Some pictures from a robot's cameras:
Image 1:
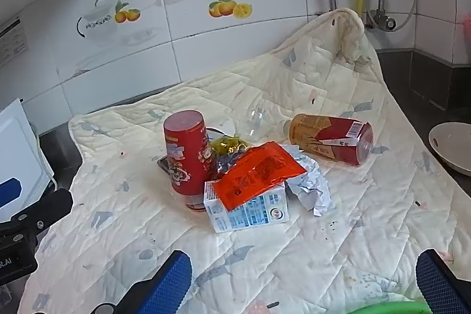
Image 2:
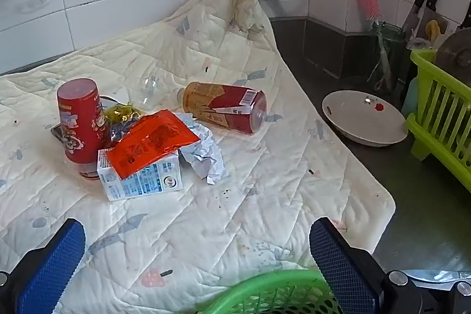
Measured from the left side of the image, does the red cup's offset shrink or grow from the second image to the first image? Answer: grow
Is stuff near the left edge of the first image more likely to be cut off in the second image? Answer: yes
